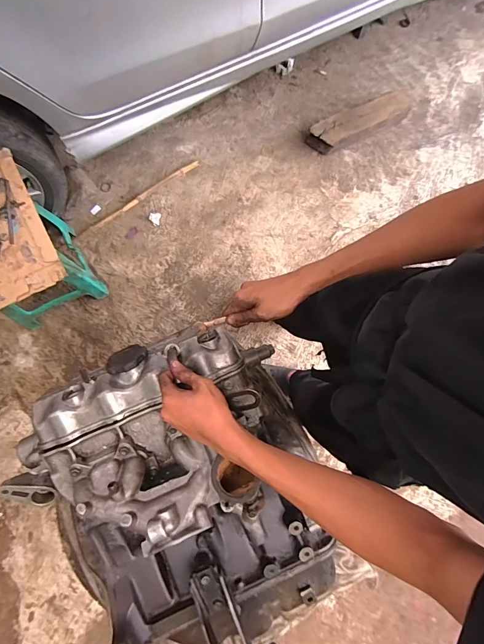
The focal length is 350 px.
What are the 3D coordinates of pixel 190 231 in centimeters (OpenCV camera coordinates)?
(-21.1, -36.7, 138.8)

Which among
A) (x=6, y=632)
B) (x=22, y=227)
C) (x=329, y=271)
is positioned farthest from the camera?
(x=6, y=632)

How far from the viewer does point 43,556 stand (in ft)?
3.69

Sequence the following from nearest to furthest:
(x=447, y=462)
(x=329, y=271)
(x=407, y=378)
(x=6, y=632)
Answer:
(x=447, y=462), (x=407, y=378), (x=329, y=271), (x=6, y=632)

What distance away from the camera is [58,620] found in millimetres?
1096

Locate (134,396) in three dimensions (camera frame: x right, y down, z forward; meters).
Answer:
(-0.158, 0.108, 0.496)

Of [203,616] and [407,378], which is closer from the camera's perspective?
[407,378]

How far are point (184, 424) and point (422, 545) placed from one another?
273 millimetres

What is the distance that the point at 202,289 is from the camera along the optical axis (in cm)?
135.2

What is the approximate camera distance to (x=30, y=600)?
1.09 metres

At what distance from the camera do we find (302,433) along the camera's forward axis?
79.0cm

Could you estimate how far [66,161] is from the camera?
128.3 cm

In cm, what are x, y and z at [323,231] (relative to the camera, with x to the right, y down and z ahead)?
(32.4, -37.1, 143.4)

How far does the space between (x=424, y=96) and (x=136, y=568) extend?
1966 millimetres

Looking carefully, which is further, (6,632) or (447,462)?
(6,632)

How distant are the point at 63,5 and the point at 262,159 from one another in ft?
2.79

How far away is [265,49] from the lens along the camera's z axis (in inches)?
42.06

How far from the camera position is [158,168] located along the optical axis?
4.612 feet

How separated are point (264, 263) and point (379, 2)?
2.926 feet

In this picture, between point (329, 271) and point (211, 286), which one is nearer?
point (329, 271)

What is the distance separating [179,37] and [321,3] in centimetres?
44.4

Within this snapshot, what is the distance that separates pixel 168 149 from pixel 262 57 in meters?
0.51

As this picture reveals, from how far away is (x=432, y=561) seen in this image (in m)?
0.32
